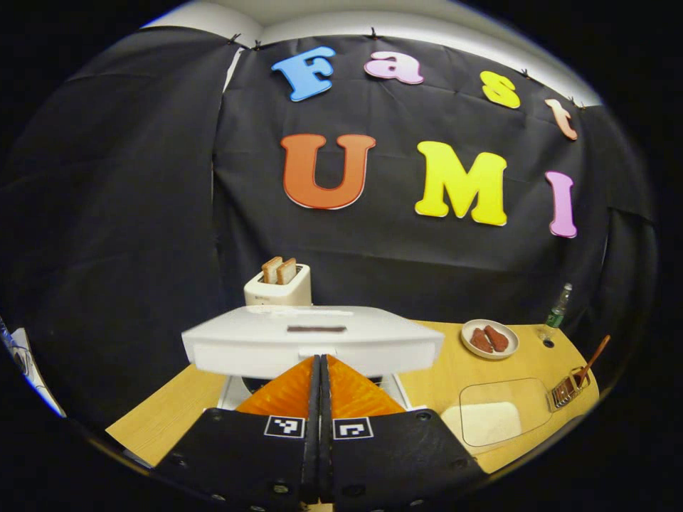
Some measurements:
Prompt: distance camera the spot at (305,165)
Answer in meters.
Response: 0.683 m

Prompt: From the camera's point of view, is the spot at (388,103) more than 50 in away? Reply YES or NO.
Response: NO

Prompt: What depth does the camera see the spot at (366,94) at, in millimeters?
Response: 590 mm

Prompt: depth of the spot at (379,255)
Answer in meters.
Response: 0.713 m

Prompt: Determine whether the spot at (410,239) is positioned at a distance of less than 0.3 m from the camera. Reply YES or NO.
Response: NO

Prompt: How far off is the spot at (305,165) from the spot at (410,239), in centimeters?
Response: 43.4 cm

